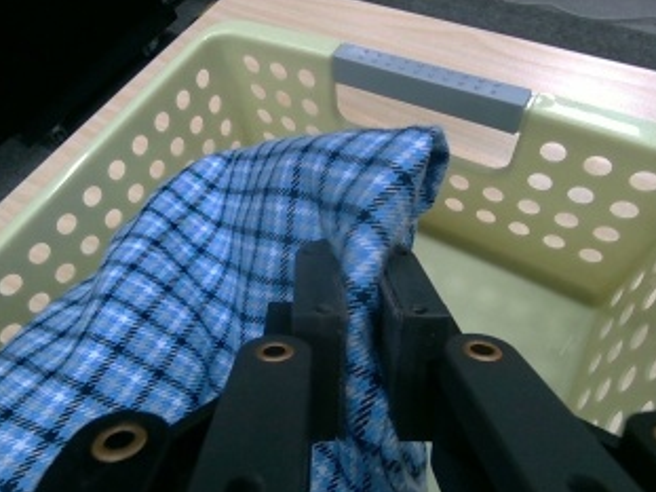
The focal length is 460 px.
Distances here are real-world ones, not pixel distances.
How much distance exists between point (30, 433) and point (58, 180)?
11.2 centimetres

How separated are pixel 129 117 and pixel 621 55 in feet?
4.64

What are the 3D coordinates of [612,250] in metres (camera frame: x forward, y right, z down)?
(0.186, 0.112, 0.002)

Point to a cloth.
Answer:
[357,279]

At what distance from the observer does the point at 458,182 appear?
20.3 cm

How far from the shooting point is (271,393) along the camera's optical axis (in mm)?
60

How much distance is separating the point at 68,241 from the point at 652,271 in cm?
21.7

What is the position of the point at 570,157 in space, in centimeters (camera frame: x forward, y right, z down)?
(16.5, 8.5, -3.1)

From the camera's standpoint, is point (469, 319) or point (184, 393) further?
point (469, 319)

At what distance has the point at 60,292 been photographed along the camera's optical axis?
18.5cm

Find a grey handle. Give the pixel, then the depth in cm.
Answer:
[431, 89], 17.4 cm

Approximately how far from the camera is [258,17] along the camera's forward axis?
1.129 ft

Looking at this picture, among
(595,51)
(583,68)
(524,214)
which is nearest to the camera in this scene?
(524,214)

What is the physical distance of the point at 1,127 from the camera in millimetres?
1114

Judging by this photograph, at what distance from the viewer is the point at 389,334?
7.9 cm

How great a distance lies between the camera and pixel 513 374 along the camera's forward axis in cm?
6.4

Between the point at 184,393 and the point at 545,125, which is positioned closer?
the point at 184,393

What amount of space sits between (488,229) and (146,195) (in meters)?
0.16

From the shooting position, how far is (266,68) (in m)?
0.21
